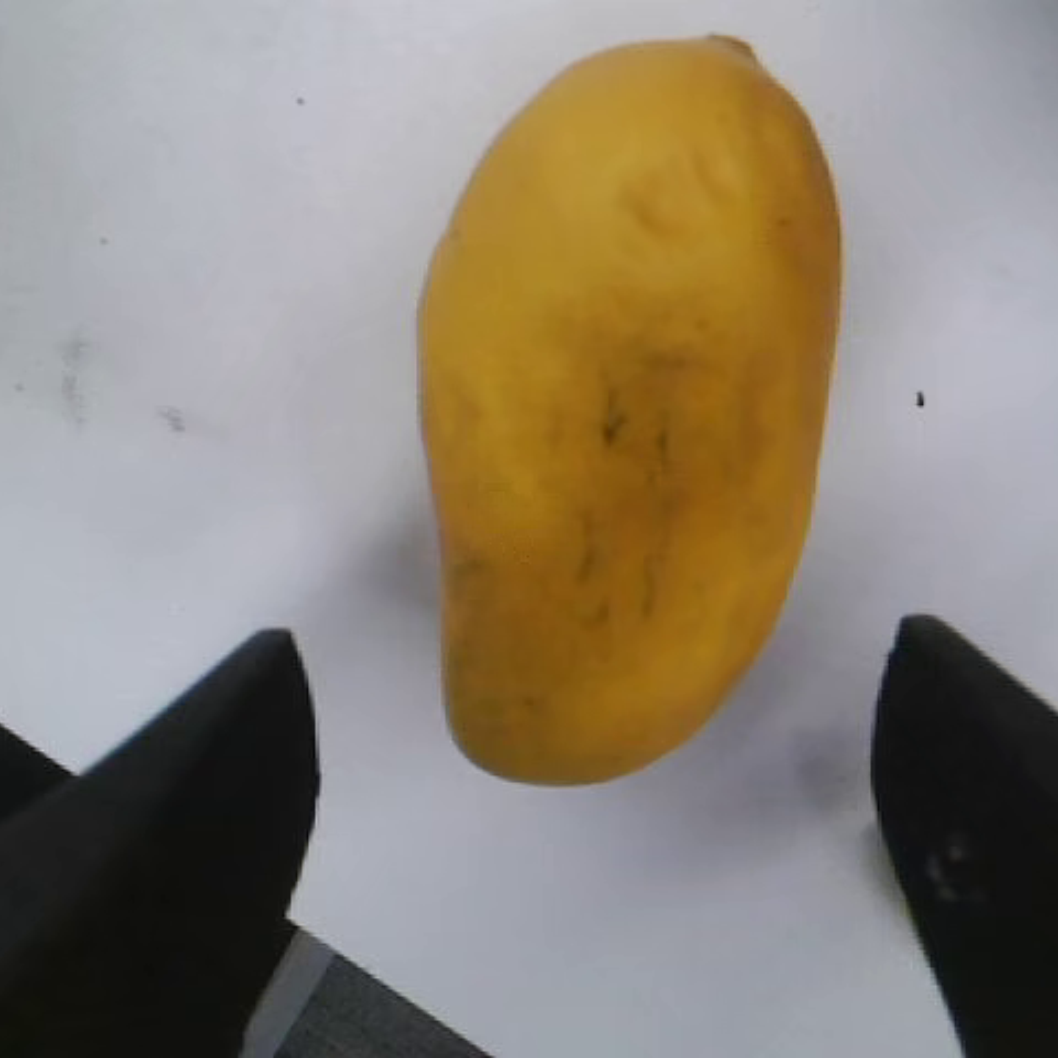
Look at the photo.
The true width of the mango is 58mm.
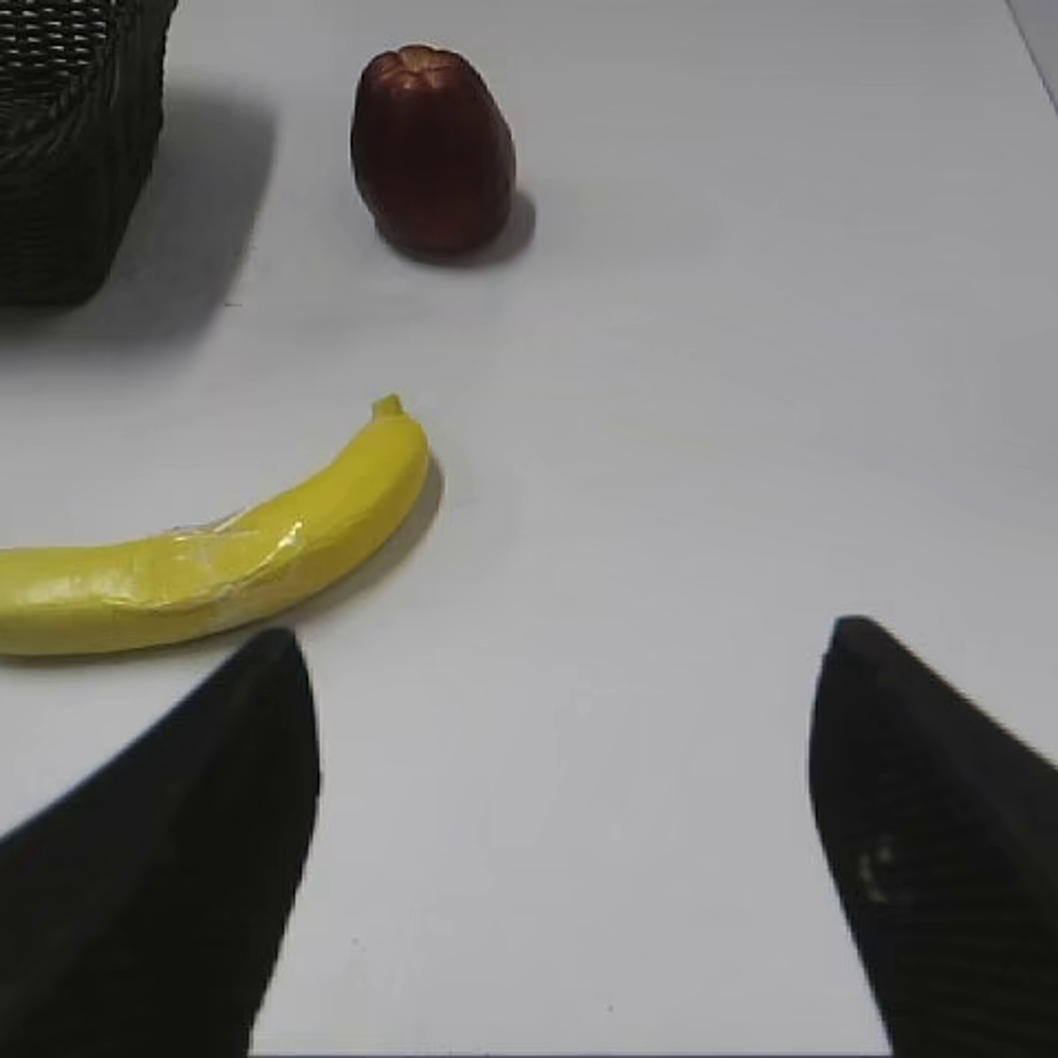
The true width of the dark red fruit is 71mm.
